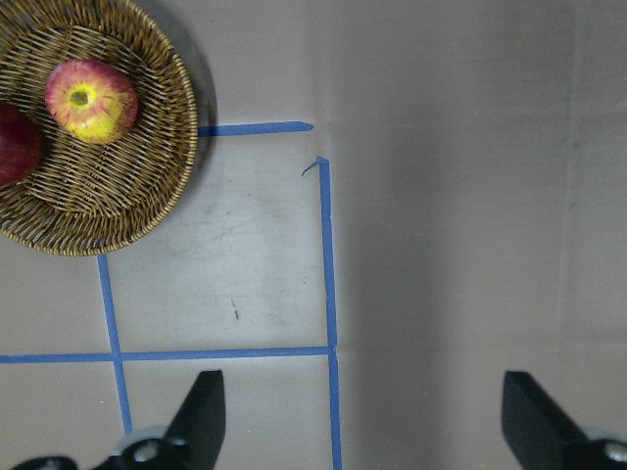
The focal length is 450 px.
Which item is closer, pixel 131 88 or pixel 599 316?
pixel 131 88

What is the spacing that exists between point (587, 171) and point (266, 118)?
317 mm

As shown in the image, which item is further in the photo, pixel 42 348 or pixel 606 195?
pixel 42 348

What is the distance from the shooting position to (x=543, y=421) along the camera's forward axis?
4.64 inches

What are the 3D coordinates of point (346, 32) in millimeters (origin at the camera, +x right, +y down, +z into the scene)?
(26, -188, 423)

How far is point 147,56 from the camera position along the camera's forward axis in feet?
1.379

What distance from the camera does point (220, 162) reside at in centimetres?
44.8

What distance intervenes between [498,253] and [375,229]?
0.415ft

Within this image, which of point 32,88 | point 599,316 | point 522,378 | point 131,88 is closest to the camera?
point 522,378

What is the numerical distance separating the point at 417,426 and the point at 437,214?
236 millimetres

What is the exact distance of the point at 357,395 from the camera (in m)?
0.494

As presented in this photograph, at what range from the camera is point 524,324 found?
473mm

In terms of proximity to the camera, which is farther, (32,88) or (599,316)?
(599,316)

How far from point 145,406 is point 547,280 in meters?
0.452

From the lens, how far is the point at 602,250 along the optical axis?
1.500 feet

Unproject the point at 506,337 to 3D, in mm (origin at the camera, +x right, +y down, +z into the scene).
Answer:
(198, 109, 476)

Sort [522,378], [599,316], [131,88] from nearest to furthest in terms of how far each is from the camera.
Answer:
1. [522,378]
2. [131,88]
3. [599,316]

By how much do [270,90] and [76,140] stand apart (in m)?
0.196

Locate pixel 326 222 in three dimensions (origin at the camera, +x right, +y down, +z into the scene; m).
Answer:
(0.009, -0.011, 0.458)

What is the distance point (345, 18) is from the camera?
42.0 cm

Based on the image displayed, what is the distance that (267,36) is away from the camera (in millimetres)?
425

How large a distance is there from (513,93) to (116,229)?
40.4cm

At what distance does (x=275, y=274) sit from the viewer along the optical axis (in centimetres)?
46.9
